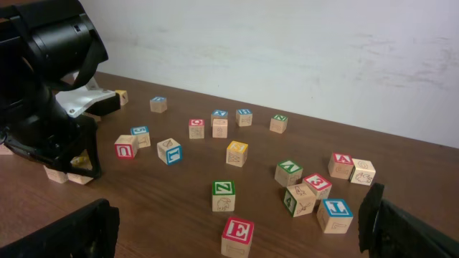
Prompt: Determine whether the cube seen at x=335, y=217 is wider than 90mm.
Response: no

